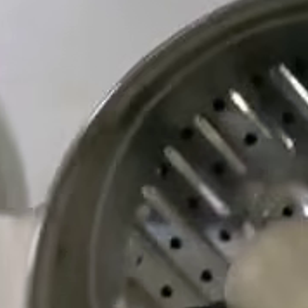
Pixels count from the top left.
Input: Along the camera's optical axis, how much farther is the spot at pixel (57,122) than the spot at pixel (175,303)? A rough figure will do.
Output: 15 cm.
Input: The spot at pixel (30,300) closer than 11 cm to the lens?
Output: No.
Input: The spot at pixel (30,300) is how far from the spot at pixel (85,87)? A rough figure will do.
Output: 24 cm.
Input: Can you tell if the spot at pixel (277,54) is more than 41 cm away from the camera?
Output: No.
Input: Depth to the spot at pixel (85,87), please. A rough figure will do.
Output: 47 cm.
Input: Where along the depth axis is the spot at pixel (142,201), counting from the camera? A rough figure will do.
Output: 32 cm.
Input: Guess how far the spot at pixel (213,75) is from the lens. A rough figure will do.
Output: 30 cm.
